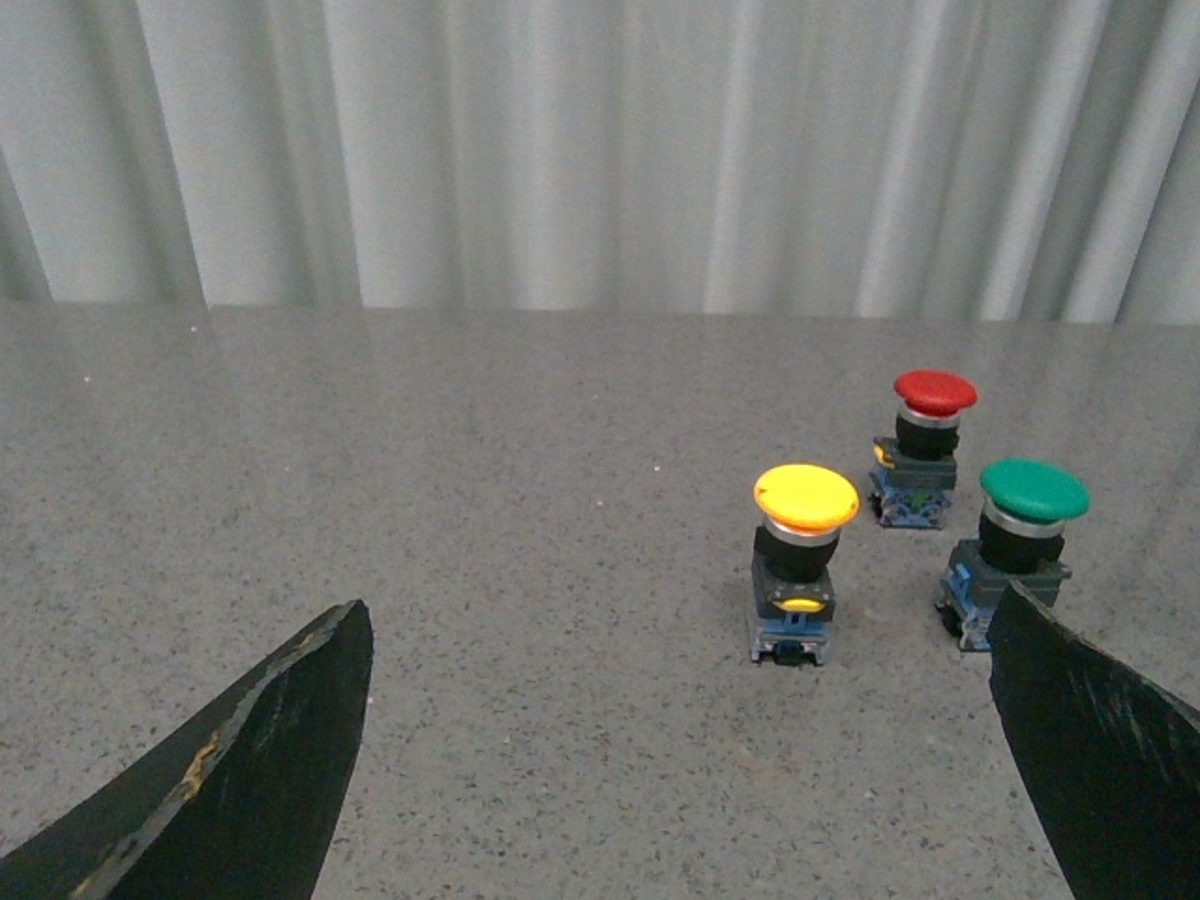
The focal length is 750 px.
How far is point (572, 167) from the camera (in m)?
0.636
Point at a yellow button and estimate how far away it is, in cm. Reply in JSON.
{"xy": [807, 497], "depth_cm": 27.7}
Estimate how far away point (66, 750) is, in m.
0.261
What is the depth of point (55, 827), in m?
0.062
